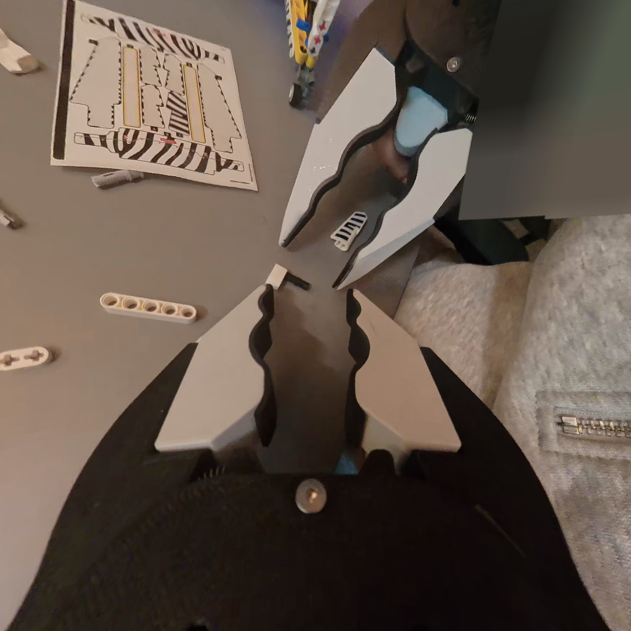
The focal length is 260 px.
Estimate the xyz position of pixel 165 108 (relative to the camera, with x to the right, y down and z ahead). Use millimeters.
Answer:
(-97, -134, 172)

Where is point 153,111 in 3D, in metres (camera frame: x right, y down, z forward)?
(-0.102, -0.128, 0.166)

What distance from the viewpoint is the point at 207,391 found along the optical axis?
0.248 ft

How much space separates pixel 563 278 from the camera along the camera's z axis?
0.421 ft

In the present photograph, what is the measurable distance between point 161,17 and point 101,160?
155mm

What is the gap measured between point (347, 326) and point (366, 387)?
0.315 feet

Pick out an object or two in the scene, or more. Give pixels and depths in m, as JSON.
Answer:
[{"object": "zebra sticker sheet", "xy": [150, 99], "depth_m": 0.169}, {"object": "part-built model", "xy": [307, 44], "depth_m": 0.188}, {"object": "black pin", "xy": [300, 283], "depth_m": 0.164}, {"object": "grey table", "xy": [136, 239], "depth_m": 0.140}, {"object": "white five-hole beam", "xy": [150, 307], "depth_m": 0.130}, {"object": "short white link", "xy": [24, 358], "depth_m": 0.105}]

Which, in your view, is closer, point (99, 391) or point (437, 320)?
point (99, 391)

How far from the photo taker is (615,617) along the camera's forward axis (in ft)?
0.263

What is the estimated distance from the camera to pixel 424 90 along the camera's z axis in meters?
0.138

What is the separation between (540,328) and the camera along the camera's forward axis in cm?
12.3

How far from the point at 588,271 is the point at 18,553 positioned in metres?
0.252

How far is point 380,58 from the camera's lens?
4.91 inches

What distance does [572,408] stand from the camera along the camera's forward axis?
10.7 centimetres

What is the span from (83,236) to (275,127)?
0.158 m

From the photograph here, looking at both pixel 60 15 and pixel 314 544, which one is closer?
pixel 314 544

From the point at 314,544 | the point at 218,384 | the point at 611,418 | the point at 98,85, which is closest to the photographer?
the point at 314,544

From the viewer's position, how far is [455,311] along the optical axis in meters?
0.177
